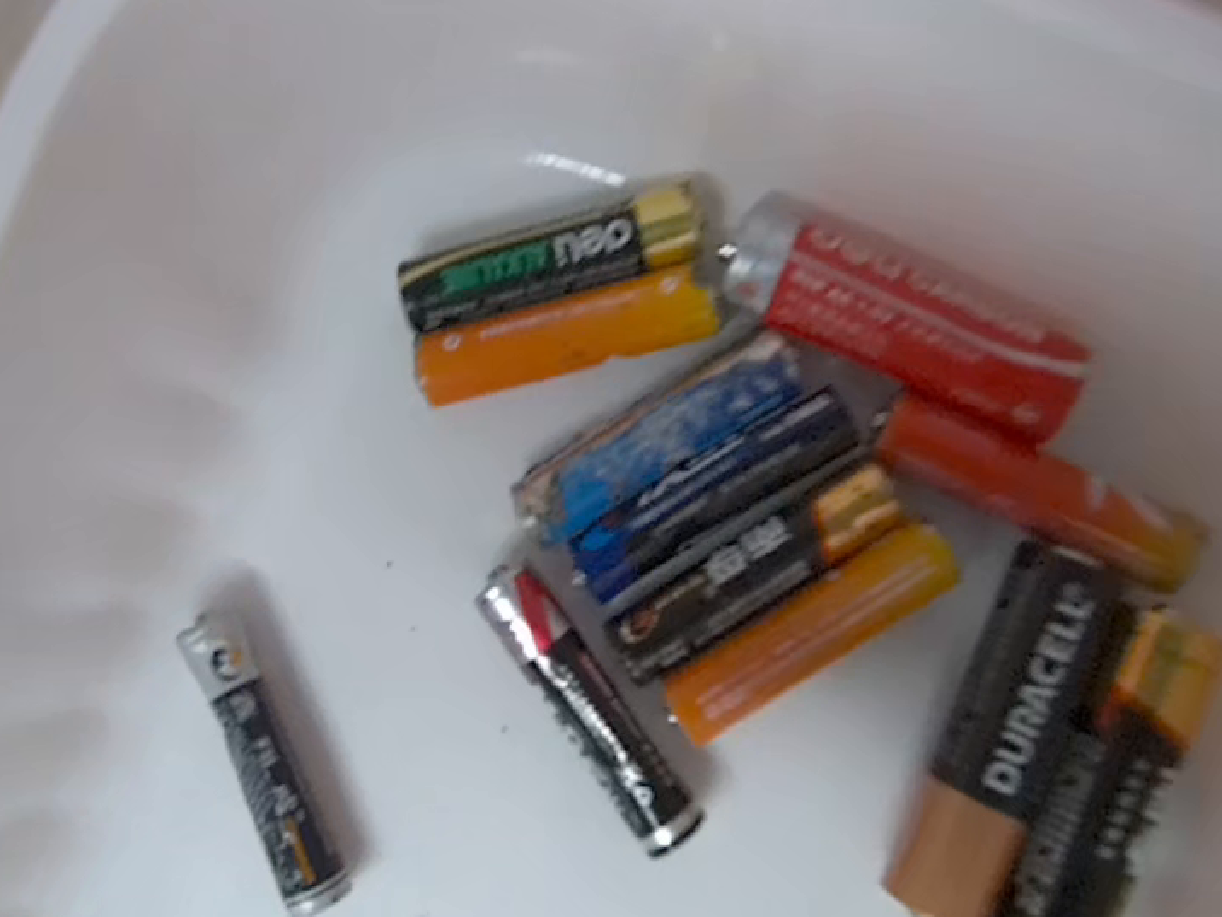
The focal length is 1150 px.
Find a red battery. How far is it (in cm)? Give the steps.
Position in the image: (837, 284)
Edge pixels: (732, 239), (1078, 394)
Size in the image = sqrt((1078 - 732)^2 + (394 - 239)^2) = 379 px
Real size ≈ 5.0 cm
Depth = focal length * real size / size in the image = 1150 * 5.0 / 379 = 15.2 cm
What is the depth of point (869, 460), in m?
0.16
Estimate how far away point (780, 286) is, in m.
0.16
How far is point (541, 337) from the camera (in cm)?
16.5
